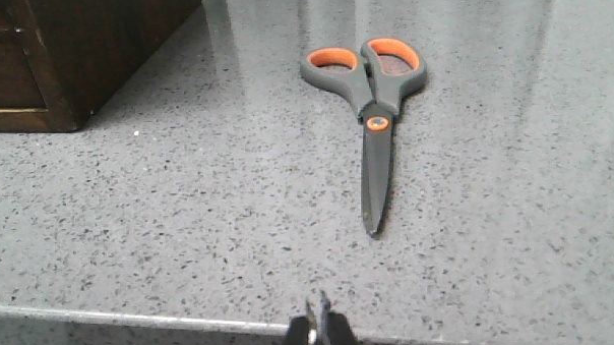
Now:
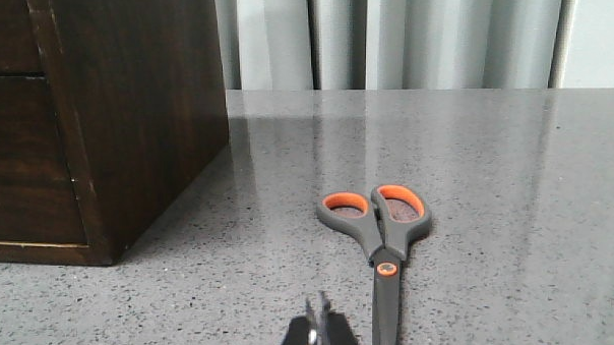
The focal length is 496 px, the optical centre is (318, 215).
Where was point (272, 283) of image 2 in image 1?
[253, 144]
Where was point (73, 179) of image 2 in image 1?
[18, 29]
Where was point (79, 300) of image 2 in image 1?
[43, 167]
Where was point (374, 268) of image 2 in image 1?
[364, 124]
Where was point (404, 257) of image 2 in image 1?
[396, 112]
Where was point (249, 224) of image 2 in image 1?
[226, 86]
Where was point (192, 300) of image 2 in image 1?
[166, 163]
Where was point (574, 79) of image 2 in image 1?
out of view
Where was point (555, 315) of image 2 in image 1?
[558, 163]
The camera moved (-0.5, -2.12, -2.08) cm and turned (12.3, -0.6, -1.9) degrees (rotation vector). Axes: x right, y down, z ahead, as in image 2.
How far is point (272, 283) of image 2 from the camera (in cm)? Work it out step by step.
Match in image 1: (253, 144)
Lens distortion: small
Without the rotation = (253, 144) rotated by (-12.3, 0.6, 1.9) degrees = (259, 249)
Disparity in y = 249 - 283 = -34 px
Pixels from centre = 249 - 215 = 34 px
Depth = (focal length · move down - pixels from centre · move ahead) / disparity = (496 · (-2.12) - 34 · (-2.08)) / (-34) = (-1051.52 - (-70.72)) / (-34) = -980.8 / (-34) = 28.8 cm
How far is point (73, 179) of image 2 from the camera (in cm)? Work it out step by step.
Match in image 1: (18, 29)
Lens distortion: small
Without the rotation = (18, 29) rotated by (-12.3, 0.6, 1.9) degrees = (46, 135)
Disparity in y = 135 - 179 = -44 px
Pixels from centre = 135 - 215 = -80 px
Depth = (focal length · move down - pixels from centre · move ahead) / disparity = (496 · (-2.12) - (-80) · (-2.08)) / (-44) = (-1051.52 - 166.4) / (-44) = -1217.92 / (-44) = 27.7 cm
